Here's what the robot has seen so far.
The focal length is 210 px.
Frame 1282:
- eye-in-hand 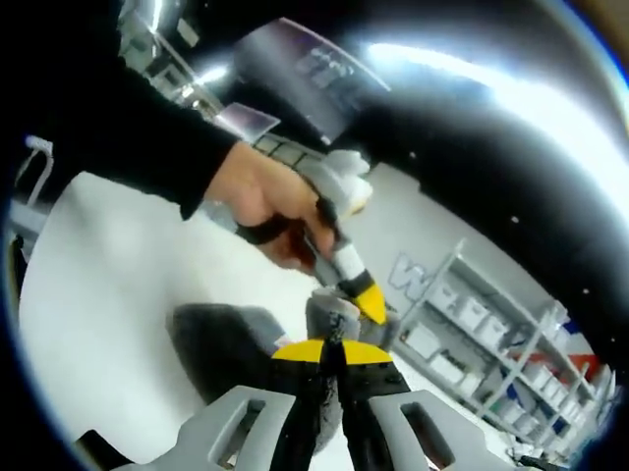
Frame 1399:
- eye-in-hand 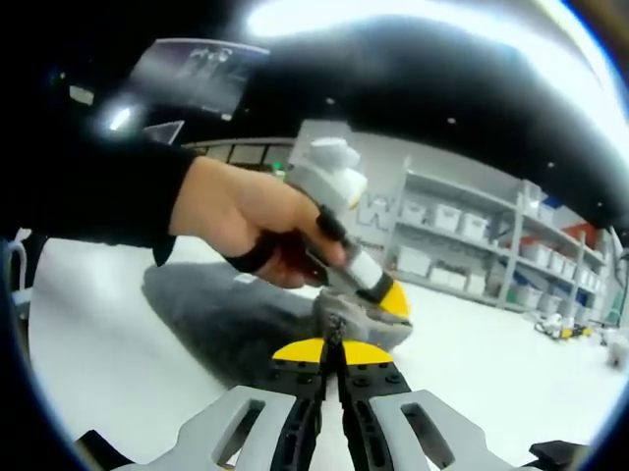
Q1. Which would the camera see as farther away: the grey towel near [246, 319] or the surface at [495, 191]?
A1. The surface at [495, 191], by depth.

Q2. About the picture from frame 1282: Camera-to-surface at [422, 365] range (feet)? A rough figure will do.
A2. Maybe 6 ft.

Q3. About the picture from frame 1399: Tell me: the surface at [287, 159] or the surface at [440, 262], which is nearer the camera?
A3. The nearer one is the surface at [440, 262].

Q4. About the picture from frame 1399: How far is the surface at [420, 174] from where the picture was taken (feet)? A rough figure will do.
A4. 7 ft.

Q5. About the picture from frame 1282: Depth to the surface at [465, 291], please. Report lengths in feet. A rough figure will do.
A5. The camera is 7 ft from the surface at [465, 291].

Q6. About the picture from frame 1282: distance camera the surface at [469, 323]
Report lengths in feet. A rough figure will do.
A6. Somewhere near 5 ft.

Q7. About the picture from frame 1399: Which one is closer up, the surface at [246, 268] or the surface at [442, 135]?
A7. the surface at [246, 268]

